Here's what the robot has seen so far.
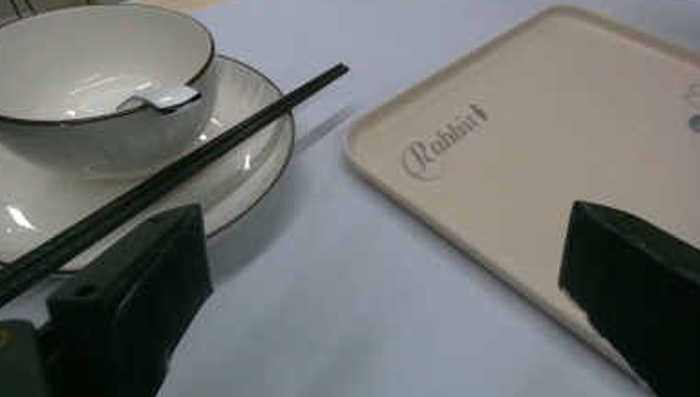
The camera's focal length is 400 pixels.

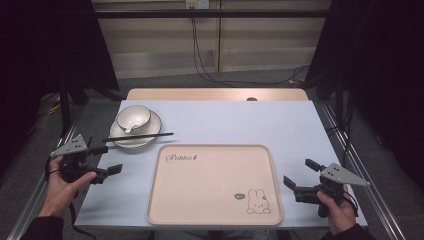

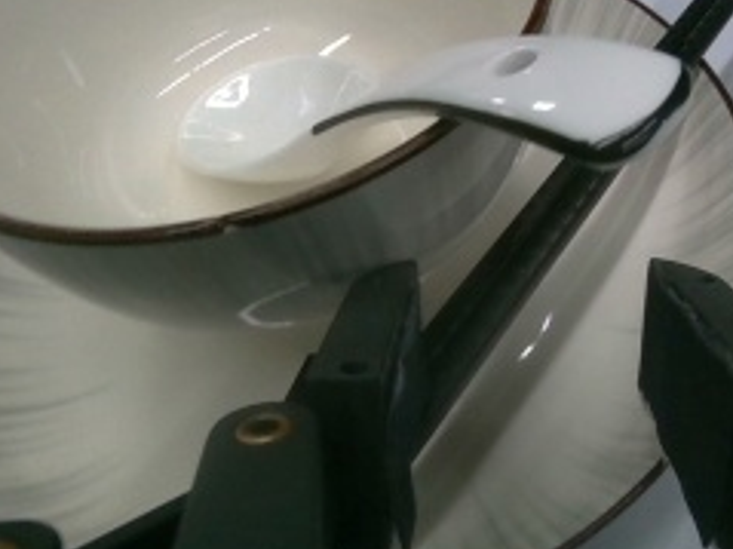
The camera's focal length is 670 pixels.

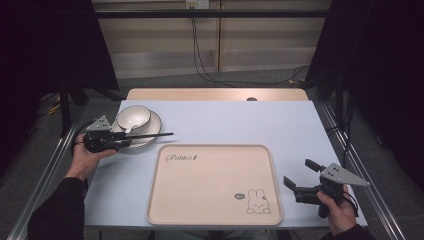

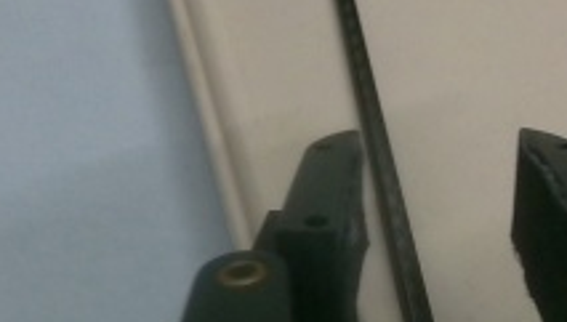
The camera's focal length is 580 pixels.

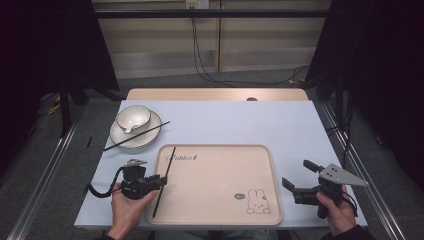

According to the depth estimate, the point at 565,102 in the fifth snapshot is 152 mm from the camera.
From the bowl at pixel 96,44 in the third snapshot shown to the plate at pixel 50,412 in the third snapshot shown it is 81 mm.
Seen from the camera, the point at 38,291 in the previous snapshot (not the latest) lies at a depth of 117 mm.
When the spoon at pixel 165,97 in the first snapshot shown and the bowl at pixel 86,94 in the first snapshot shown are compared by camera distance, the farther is the bowl.
